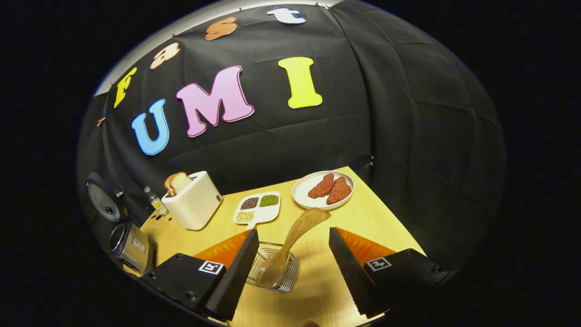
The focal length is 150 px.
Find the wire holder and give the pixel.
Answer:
(291, 276)

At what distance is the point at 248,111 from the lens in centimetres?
59.6

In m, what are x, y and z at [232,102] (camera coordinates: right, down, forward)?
(-0.269, -0.331, 0.567)

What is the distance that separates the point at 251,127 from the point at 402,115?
0.72 metres

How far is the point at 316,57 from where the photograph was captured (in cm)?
52.1

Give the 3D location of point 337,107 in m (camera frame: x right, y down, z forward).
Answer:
(0.222, -0.327, 0.635)

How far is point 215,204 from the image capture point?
52.1 centimetres

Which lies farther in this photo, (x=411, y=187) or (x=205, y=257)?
(x=411, y=187)

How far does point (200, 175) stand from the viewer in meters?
0.49

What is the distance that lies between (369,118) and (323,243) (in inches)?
28.48

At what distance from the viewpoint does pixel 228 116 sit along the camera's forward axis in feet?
1.94

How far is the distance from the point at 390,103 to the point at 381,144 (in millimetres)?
250

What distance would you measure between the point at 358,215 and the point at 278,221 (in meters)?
0.22

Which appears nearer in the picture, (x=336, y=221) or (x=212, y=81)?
(x=336, y=221)

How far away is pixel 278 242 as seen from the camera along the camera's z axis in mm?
315

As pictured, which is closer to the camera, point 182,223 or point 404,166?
point 182,223

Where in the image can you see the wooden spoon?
[295, 236]

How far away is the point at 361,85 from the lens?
1.947 feet

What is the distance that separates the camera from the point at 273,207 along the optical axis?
0.44 m
